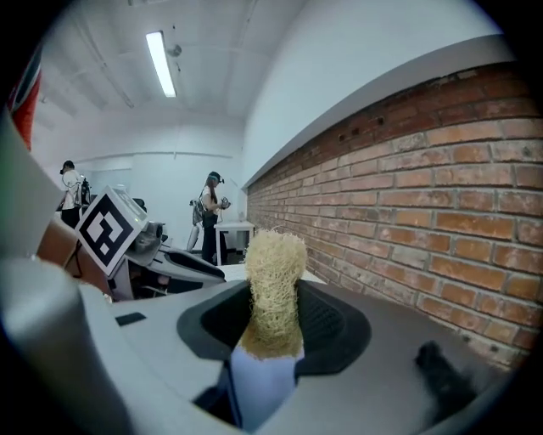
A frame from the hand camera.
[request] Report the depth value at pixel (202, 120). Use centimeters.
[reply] 219.1 cm
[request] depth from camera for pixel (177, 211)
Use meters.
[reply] 2.270 m
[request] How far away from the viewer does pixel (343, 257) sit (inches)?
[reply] 19.7 in
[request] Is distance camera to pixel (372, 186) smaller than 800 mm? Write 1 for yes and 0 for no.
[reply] 1
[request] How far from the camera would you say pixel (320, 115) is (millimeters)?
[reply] 438 mm
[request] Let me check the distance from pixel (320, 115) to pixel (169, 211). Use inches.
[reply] 115.4 in
